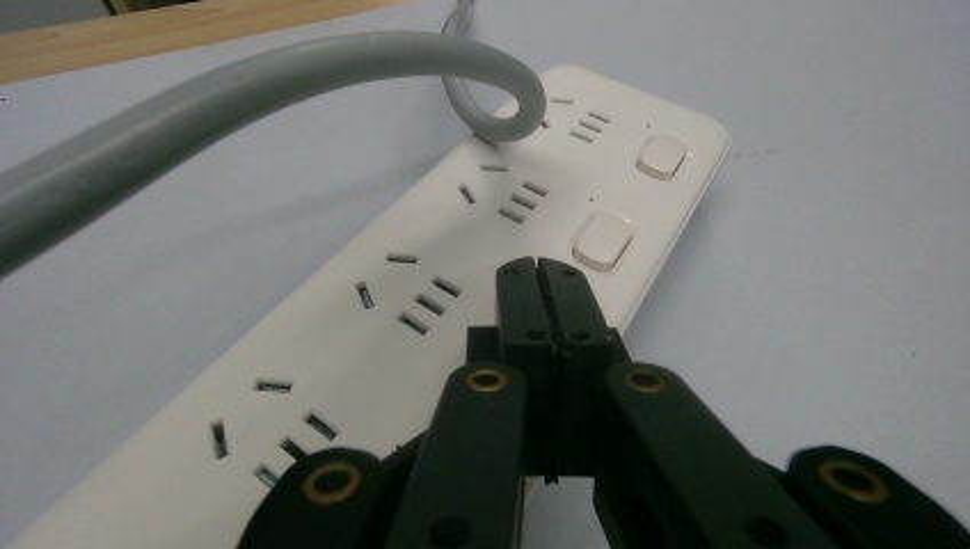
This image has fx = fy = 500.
(1) Could you estimate how far the square rocker switch is from the camera?
A. 13.0 centimetres
B. 8.0 centimetres
C. 21.1 centimetres
D. 34.2 centimetres
Solution: A.
(2) To grasp the square rocker switch, what opening width is needed?
A. 2.5 centimetres
B. 1.1 centimetres
C. 5.5 centimetres
Solution: B.
